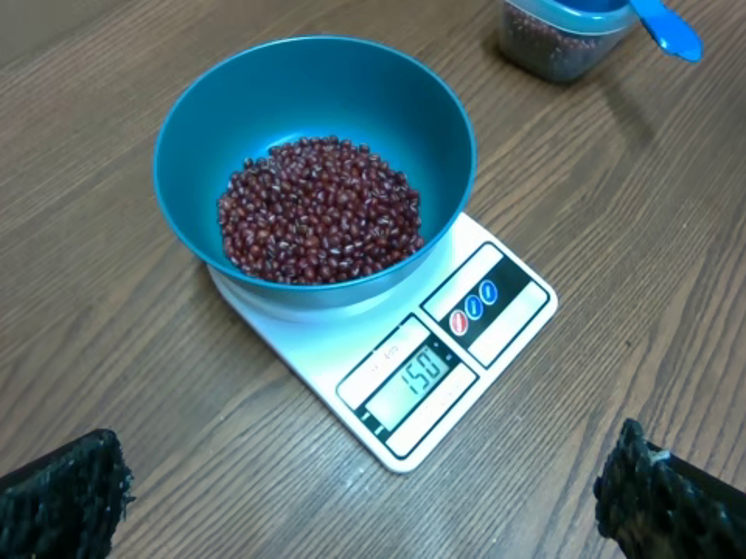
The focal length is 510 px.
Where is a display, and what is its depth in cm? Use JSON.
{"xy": [425, 370], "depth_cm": 29.9}
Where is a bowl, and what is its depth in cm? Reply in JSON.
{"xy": [317, 86], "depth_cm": 32.0}
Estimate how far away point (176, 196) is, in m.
0.266
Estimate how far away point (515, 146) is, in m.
0.398
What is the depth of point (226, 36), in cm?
45.7
